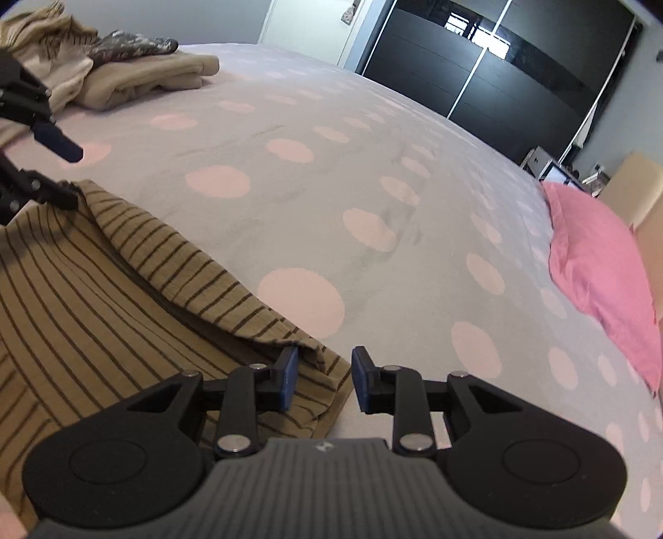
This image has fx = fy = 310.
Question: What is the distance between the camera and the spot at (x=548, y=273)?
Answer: 49.3 cm

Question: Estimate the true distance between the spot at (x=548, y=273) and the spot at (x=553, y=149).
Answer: 196.5 cm

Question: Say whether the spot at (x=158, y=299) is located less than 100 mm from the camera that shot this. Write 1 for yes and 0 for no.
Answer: 0

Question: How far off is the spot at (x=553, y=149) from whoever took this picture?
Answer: 168.0 cm

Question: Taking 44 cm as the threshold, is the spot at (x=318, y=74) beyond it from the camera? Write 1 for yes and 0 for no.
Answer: 1

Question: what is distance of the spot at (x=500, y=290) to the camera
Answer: 38.0 cm

